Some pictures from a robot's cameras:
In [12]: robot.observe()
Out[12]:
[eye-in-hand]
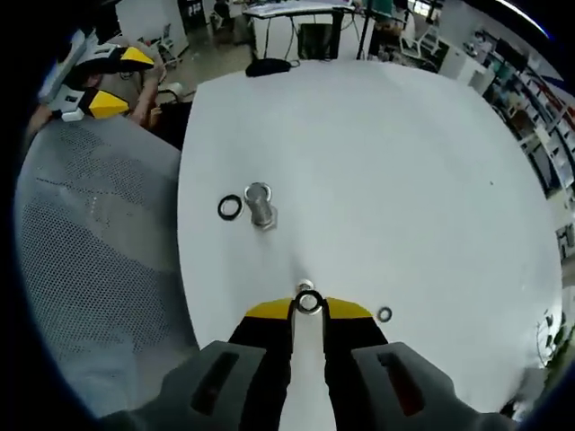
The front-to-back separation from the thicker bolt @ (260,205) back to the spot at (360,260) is 0.04 m.
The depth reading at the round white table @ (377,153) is 0.27 m.
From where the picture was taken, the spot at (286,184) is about 0.25 m away.
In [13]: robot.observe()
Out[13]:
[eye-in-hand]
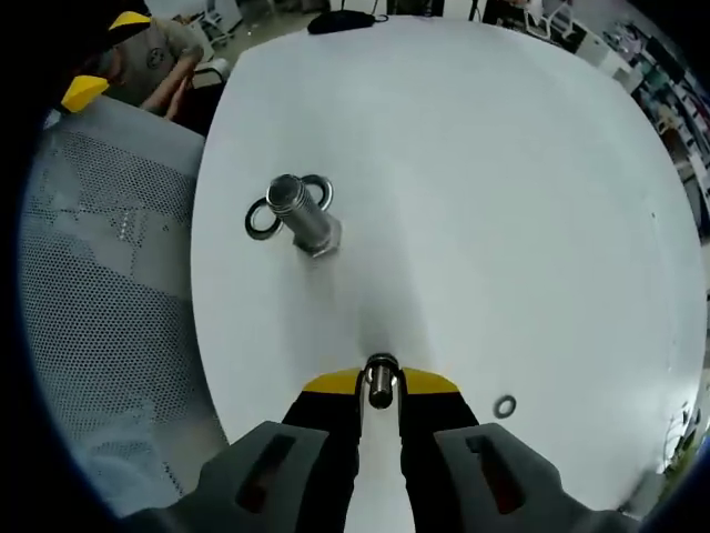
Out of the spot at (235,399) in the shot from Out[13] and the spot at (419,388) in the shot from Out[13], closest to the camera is the spot at (419,388) in the shot from Out[13].
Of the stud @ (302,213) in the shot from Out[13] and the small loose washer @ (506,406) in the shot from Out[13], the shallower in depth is the stud.
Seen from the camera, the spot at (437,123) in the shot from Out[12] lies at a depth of 0.31 m.
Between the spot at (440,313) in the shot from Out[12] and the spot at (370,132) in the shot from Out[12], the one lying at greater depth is the spot at (370,132) in the shot from Out[12].
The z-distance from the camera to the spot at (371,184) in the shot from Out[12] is 0.25 m.
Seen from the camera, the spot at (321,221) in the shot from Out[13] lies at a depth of 0.12 m.
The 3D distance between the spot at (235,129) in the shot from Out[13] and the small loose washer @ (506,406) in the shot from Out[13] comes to 0.36 m.
